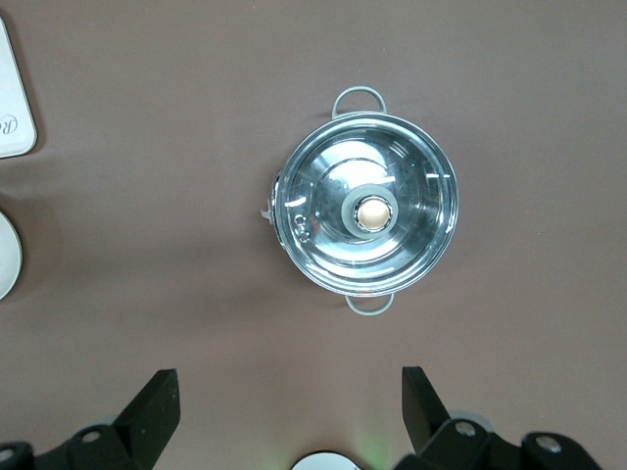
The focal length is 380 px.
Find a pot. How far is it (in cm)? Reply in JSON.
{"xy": [367, 216], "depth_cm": 44.4}
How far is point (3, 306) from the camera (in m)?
0.643
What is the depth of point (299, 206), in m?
0.541
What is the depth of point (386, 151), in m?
0.542
